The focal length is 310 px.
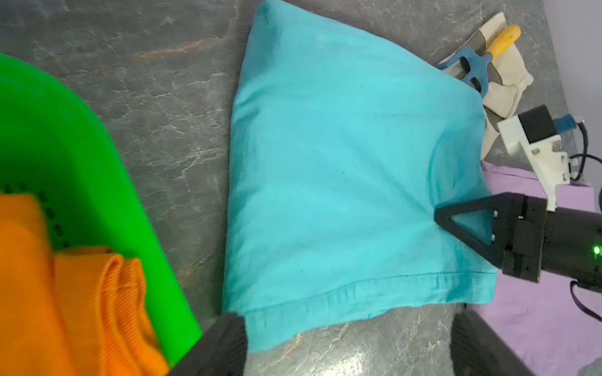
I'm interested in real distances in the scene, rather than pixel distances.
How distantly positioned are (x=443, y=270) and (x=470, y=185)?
0.085 metres

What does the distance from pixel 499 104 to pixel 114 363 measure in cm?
51.7

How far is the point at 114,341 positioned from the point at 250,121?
0.550 feet

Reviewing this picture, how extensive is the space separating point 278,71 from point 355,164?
107 millimetres

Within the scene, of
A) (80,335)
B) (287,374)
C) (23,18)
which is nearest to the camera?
(80,335)

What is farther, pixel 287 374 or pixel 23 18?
pixel 287 374

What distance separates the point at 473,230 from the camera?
11.00 inches

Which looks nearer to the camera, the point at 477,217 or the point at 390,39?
the point at 477,217

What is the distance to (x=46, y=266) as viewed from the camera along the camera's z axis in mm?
170

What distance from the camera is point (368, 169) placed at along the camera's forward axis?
0.970ft

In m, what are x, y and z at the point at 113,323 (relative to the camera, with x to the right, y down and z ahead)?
(-0.082, 0.056, 0.160)

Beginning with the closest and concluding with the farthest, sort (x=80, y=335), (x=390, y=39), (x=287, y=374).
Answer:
(x=80, y=335) < (x=287, y=374) < (x=390, y=39)

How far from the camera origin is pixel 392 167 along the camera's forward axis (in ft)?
0.995

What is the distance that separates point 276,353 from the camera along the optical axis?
0.963 ft

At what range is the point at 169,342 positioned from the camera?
0.578ft

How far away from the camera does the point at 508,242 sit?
243 mm

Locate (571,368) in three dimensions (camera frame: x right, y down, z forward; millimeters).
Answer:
(379, 235, 414)

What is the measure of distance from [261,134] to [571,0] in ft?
2.257

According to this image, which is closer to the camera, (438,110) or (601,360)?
(438,110)

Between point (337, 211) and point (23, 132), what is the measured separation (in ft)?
0.694

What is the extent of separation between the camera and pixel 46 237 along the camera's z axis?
0.575 feet

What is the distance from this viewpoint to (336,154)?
28.9 cm

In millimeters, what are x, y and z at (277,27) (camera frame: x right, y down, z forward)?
(-20, -136, 274)
